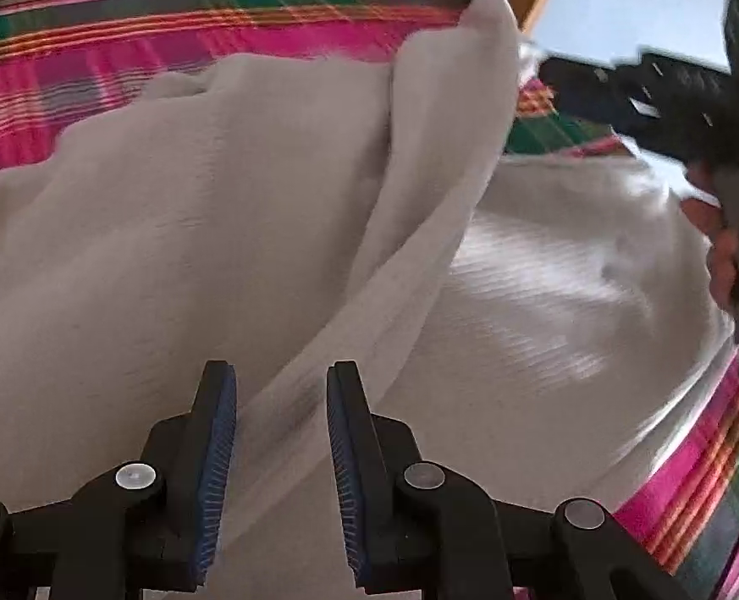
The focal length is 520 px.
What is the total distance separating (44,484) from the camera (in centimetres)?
11.8

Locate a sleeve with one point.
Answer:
(443, 133)

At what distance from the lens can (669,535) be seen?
0.218 metres

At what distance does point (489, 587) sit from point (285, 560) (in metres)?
0.111

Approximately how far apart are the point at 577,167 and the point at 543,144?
0.132 feet

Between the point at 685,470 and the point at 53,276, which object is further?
the point at 685,470

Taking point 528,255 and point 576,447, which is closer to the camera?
point 576,447

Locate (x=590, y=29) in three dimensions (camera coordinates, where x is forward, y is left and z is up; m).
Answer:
(1.310, -0.692, 0.769)

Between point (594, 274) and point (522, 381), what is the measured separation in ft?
0.324

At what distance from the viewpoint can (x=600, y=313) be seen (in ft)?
0.884

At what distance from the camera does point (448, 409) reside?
205mm

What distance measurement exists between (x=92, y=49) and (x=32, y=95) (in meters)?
0.058

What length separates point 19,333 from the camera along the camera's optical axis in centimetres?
12.9

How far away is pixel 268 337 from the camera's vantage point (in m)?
0.177

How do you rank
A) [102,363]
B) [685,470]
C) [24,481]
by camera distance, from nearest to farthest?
[24,481] < [102,363] < [685,470]

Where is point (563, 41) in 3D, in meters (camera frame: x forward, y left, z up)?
(1.388, -0.625, 0.762)

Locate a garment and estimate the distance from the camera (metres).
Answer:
[35, 270], 0.143 metres

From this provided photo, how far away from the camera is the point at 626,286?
0.957ft

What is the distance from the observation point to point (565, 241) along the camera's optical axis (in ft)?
0.951
